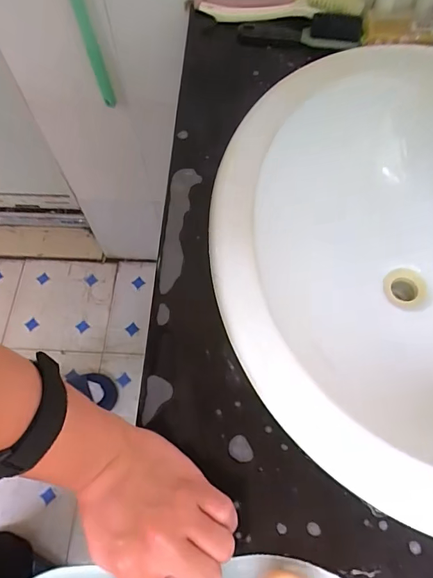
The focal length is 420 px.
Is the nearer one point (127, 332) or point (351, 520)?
point (351, 520)

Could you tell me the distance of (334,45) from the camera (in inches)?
20.49

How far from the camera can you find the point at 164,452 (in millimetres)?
326

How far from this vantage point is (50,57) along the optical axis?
2.464 ft

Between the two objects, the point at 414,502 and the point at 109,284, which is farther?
the point at 109,284

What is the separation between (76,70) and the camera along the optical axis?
29.96 inches

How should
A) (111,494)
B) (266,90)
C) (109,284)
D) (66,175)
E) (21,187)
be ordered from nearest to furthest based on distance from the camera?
(111,494), (266,90), (66,175), (21,187), (109,284)

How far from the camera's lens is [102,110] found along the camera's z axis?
32.47 inches

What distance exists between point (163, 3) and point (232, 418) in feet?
1.75

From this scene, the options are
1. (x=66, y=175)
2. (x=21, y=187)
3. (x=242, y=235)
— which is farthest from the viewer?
(x=21, y=187)

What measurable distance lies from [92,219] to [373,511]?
1.04 metres

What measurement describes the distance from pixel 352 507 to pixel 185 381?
16.7cm

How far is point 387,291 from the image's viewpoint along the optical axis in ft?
1.78

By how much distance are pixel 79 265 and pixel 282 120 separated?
3.213 ft

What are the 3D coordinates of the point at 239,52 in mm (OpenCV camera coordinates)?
(33, -328, 580)

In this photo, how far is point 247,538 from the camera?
31.9 centimetres

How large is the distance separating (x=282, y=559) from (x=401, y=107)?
0.47 meters

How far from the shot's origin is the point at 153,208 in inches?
42.69

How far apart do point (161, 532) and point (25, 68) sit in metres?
0.82

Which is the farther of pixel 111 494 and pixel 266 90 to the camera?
pixel 266 90

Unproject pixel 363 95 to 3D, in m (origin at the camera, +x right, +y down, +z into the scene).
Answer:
(0.169, -0.223, 0.480)

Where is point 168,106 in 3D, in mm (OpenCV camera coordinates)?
(-87, -329, 751)

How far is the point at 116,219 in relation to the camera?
1156 millimetres
